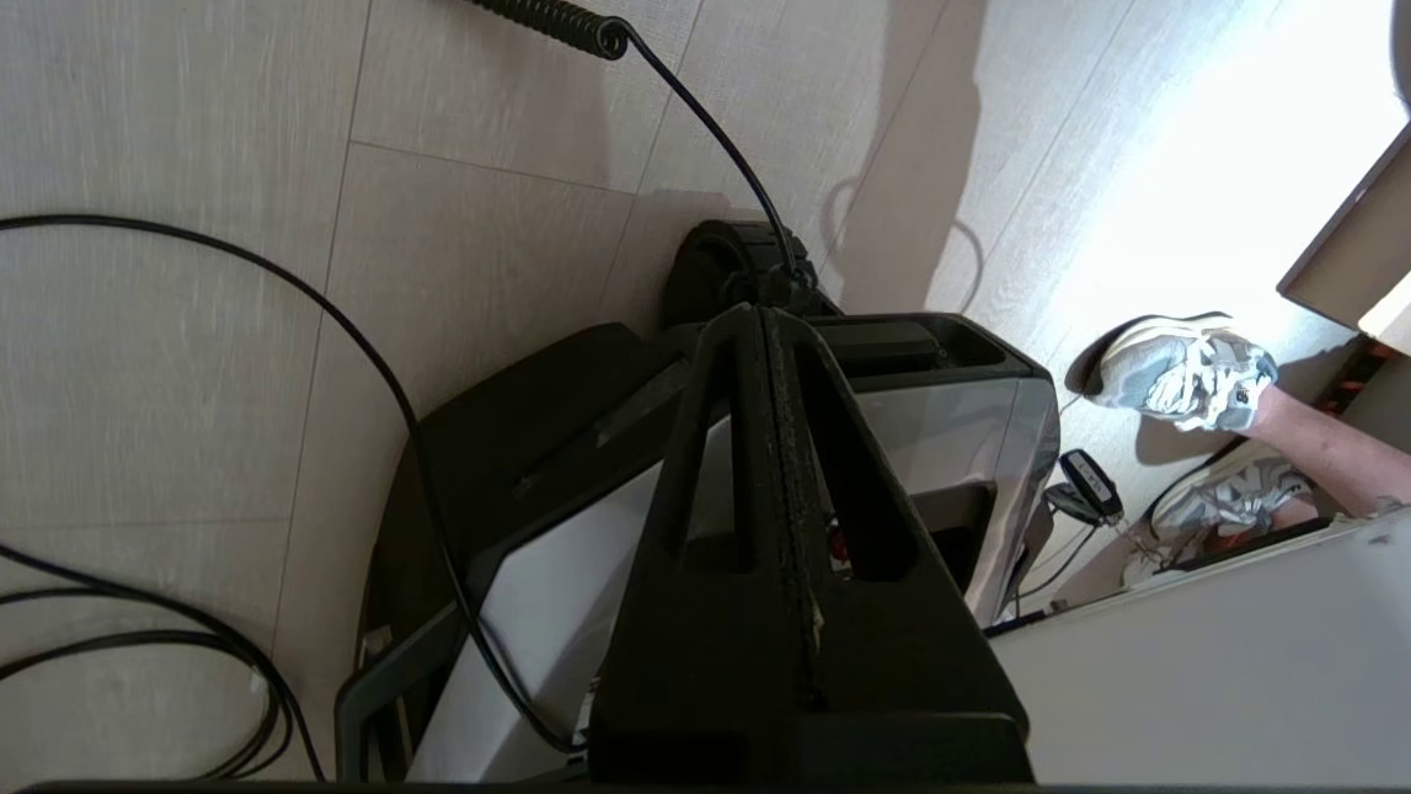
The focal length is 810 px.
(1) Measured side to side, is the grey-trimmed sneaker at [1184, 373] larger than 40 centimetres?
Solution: No.
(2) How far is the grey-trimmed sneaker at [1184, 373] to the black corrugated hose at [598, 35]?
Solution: Straight line: 84 centimetres.
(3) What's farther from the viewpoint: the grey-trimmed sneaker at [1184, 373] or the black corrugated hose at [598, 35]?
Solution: The grey-trimmed sneaker is the farther one.
